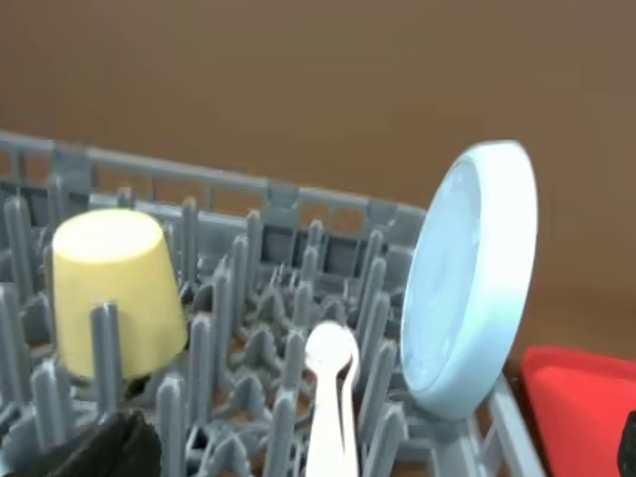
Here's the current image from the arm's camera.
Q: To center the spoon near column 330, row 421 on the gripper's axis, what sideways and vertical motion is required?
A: Left by 36 mm; down by 141 mm
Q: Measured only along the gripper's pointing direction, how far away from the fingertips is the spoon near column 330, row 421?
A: 151 mm
